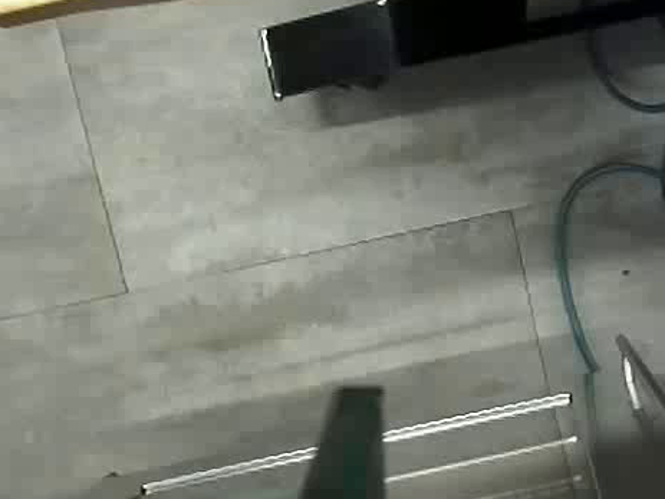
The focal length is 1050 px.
The z-distance from the camera to pixel 626,30 is 1.14 metres.
The estimated depth of pixel 275,437 from the camera is 1.25 metres.
The estimated distance from pixel 171,386 to pixel 68,240 is 0.21 metres.
The camera is separated from pixel 404,445 by 1.02 metres.
Pixel 366,298 is at a depth of 1.22 metres.
The camera is separated from pixel 408,115 by 1.20 metres.
Pixel 626,30 lies at a distance from pixel 366,298 of about 0.42 metres.
